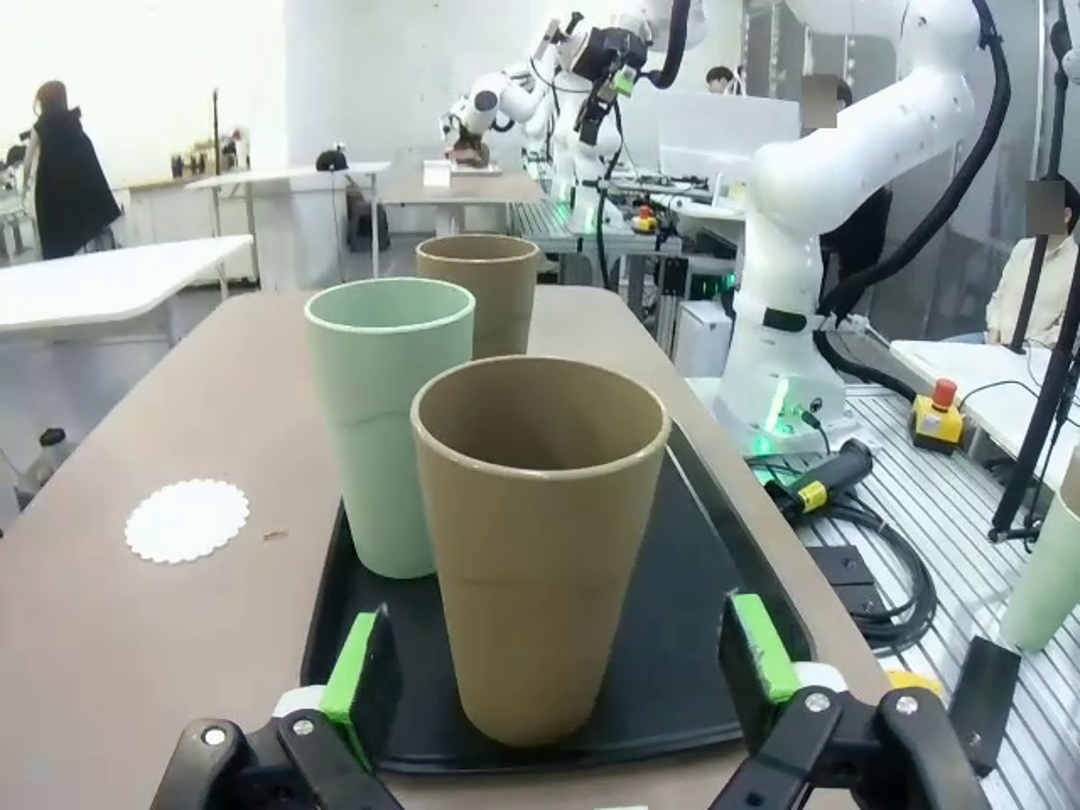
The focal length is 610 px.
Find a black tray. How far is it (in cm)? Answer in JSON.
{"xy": [665, 704], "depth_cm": 27.3}
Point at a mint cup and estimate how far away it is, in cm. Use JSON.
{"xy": [383, 336], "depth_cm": 26.5}
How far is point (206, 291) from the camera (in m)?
3.813
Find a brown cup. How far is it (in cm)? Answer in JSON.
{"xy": [537, 448], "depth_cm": 25.4}
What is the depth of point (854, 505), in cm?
67.1
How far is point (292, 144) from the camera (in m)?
3.389
